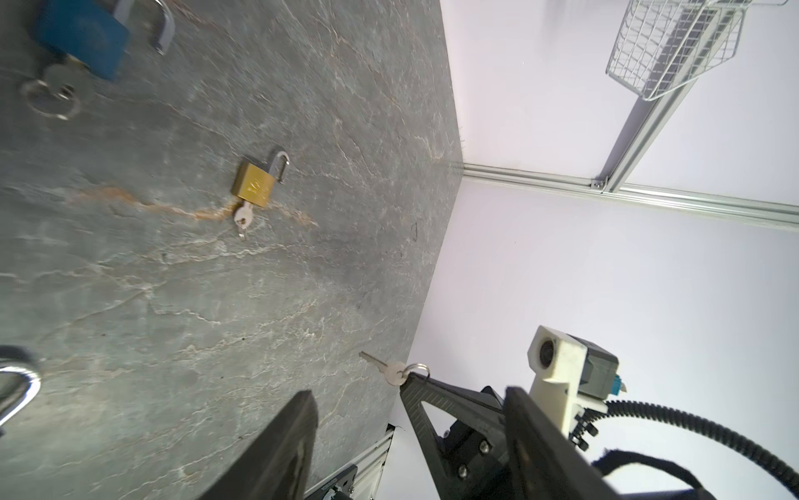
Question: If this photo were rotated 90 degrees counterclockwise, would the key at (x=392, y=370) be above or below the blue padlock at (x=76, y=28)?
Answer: Above.

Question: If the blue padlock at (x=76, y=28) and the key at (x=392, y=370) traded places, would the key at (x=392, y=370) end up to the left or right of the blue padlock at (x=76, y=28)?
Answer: Left.

